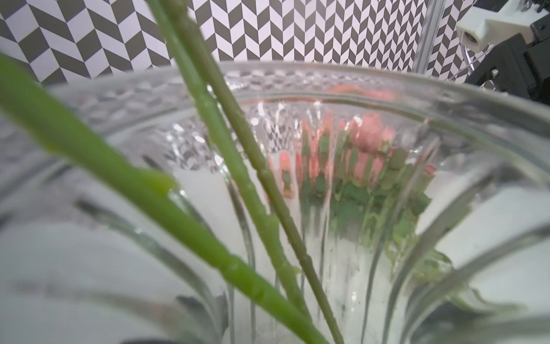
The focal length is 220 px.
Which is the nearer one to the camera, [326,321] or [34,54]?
[326,321]

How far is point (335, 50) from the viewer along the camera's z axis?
53.1 centimetres

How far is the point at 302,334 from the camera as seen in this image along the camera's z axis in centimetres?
7.1

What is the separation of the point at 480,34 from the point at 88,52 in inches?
18.37

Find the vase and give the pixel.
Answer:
(522, 164)

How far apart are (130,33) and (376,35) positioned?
55.0 cm

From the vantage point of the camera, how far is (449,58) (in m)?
0.629

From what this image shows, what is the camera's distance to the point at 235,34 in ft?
1.369

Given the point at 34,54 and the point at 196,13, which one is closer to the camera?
the point at 34,54

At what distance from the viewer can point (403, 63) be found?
672 millimetres

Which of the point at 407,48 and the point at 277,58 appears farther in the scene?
the point at 407,48

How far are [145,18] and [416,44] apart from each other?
2.416ft

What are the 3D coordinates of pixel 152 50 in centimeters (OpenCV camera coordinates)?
(-19.1, -17.9, 37.1)

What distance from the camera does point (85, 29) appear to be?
32.6 centimetres

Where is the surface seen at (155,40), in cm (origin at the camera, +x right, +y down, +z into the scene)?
(-18.4, -19.3, 36.7)

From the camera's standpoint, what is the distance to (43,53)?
1.036 feet

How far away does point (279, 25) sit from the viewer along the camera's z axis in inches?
17.54

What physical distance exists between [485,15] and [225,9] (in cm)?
36.7
